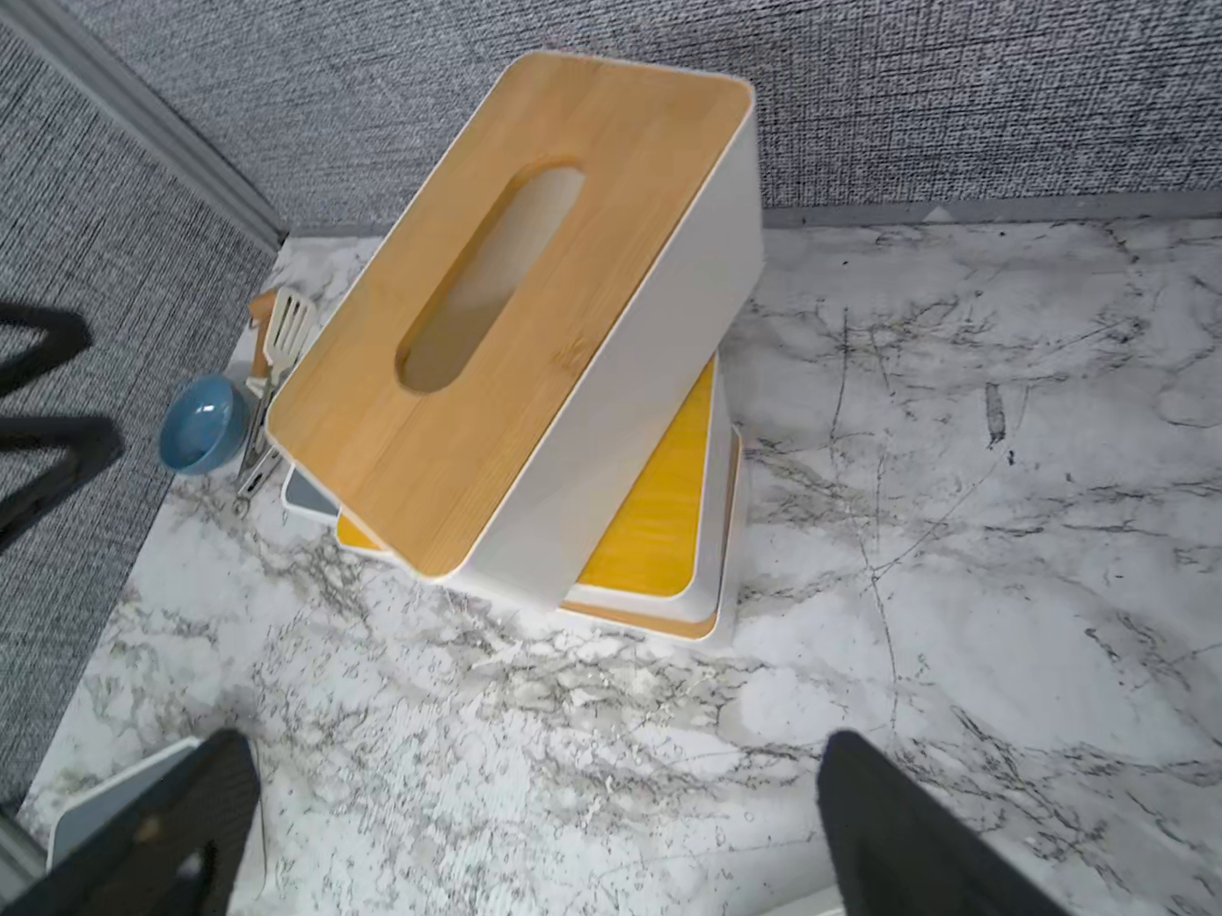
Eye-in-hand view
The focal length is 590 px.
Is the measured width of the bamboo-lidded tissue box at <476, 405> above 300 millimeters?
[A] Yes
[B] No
[B] No
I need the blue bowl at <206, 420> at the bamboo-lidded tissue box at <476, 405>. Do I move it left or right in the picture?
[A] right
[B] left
[A] right
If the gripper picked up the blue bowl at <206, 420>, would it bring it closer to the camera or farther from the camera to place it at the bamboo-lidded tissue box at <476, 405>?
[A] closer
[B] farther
[A] closer
